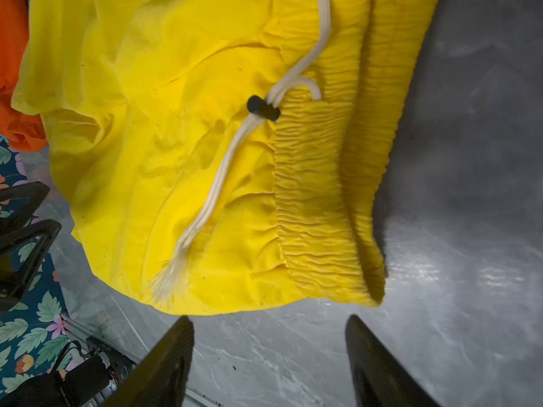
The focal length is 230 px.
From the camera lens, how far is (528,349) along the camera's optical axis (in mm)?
120

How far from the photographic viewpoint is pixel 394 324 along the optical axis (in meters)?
0.152

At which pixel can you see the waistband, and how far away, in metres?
(313,175), 0.125 metres

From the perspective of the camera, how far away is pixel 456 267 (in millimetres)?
128

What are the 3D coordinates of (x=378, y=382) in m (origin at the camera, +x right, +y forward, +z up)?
(0.032, 0.071, -0.051)

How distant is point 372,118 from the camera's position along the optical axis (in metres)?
0.119

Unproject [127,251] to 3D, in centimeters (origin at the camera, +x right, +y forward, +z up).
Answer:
(-16.8, 26.4, -5.2)

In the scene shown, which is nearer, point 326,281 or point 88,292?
point 326,281

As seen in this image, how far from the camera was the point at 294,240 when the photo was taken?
13.4 cm

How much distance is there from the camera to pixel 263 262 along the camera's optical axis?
6.17 inches

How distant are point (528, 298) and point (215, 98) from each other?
8.27 inches

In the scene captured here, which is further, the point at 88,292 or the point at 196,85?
the point at 88,292

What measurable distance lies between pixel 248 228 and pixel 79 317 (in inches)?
25.63

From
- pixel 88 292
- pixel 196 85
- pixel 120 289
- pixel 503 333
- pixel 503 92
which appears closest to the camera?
pixel 503 92

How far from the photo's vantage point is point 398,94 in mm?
115

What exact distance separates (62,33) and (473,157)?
0.383 metres

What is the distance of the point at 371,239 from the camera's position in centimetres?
12.7

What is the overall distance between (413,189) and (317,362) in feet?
0.495
